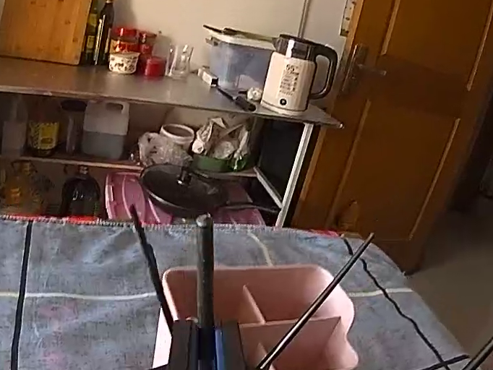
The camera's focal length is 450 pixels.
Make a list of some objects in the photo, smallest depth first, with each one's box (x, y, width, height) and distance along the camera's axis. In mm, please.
- white electric kettle: [262, 34, 76, 79], 1299 mm
- clear plastic container: [1, 95, 26, 63], 1427 mm
- black frying pan: [140, 164, 137, 56], 1452 mm
- clear plastic container: [204, 26, 70, 64], 1454 mm
- clear plastic container: [82, 101, 47, 59], 1530 mm

